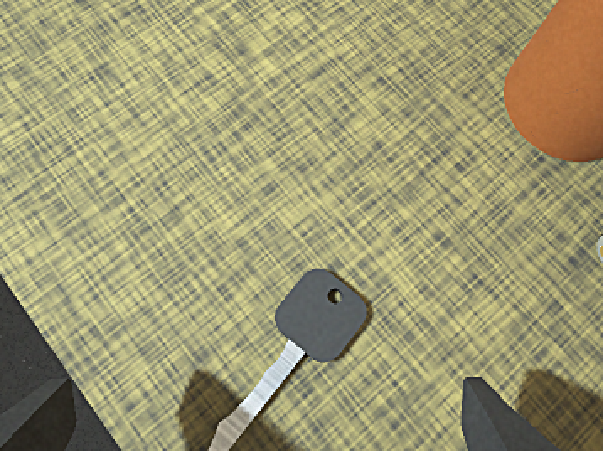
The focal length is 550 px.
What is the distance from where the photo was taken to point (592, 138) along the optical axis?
0.152m

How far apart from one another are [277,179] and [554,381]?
96 mm

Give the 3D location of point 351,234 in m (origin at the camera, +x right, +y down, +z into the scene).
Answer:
(0.015, 0.003, 0.162)

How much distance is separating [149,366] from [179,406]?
1.3 centimetres

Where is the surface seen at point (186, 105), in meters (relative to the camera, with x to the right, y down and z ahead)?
(-0.036, -0.037, 0.171)

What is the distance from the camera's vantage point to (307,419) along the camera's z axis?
0.149 meters

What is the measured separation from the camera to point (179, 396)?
0.150 m

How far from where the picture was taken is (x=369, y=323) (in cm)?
15.5

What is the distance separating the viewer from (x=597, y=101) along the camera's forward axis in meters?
0.137

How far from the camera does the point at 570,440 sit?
14.8 centimetres

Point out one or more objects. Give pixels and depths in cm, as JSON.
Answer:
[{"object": "key", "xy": [304, 334], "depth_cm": 15.1}]

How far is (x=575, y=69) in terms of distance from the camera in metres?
0.134

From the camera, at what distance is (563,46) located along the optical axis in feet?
0.443
